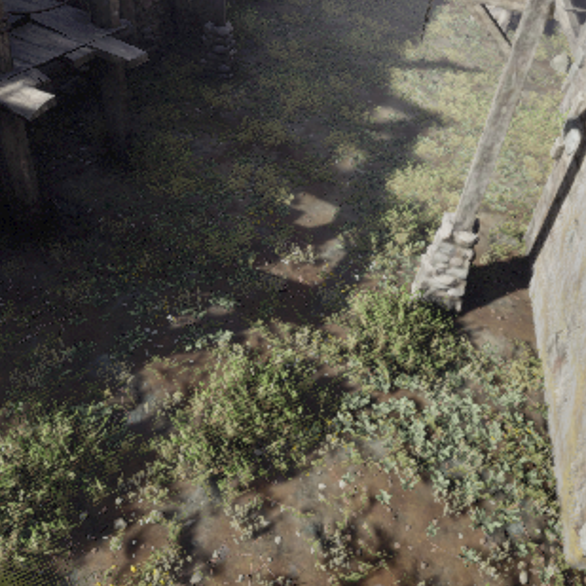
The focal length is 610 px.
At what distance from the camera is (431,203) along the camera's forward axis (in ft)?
38.4

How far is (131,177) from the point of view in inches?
471

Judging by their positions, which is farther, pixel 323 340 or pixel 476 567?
pixel 323 340

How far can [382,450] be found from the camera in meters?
7.94

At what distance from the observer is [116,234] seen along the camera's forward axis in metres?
10.9

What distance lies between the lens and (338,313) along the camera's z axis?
9971 mm

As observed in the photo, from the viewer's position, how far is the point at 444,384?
8586 mm

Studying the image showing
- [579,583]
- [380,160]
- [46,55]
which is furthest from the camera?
[380,160]

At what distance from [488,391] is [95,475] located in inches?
200

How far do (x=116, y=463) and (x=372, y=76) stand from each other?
457 inches

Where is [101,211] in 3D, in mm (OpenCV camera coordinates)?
(-3218, -1499, 11291)

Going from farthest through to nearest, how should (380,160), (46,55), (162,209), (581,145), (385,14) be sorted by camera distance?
(385,14)
(380,160)
(162,209)
(46,55)
(581,145)

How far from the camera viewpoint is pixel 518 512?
7247 mm

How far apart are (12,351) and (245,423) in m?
3.36

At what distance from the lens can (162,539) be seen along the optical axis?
7385mm

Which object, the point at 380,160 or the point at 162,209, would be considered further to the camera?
the point at 380,160

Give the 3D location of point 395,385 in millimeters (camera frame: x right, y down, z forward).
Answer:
(1503, 1284, 8690)

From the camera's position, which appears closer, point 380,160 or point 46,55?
point 46,55

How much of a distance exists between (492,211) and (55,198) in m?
8.09

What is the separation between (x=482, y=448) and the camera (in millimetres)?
7839

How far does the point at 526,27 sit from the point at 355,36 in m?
11.4

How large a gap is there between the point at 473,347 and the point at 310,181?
5.20 meters

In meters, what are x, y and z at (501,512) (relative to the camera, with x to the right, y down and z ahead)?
(2.51, 2.58, 7.21)
